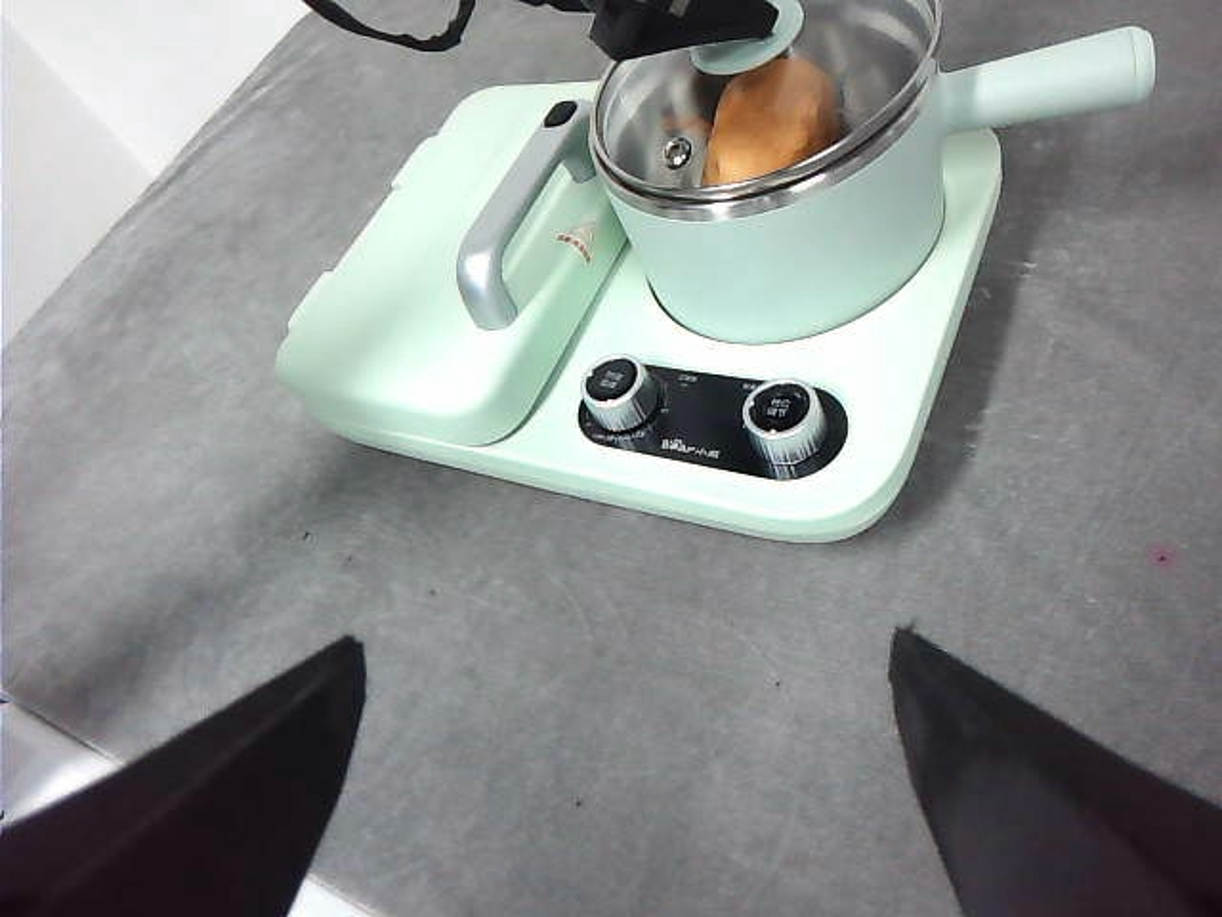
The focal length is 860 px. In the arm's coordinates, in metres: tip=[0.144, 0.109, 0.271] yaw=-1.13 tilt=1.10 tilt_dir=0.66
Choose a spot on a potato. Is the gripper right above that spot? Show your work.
Potato: pixel (774, 119)
Going straight down, the gripper lands: below the picture
Gap right in the picture: about 0.024 m
Gap up in the picture: about 0.293 m
Picture right, in the arm's axes = (cos(yaw), sin(yaw)) = (cos(-1.13), sin(-1.13)) = (0.427, -0.904)
Picture up, in the arm's axes = (-sin(yaw), cos(yaw)) = (0.904, 0.427)
Move = gap right * picture right + gap up * picture up = 0.024 * (0.427, -0.904) + 0.293 * (0.904, 0.427) = (0.275, 0.103) m
Goal = tip + move = (0.144, 0.109) + (0.275, 0.103) = (0.419, 0.212) m
Length of the move = sqrt(0.275^2 + 0.103^2) = 0.294 m
Lined up (within 0.02 m)? 0.294 >= 0.02, so no
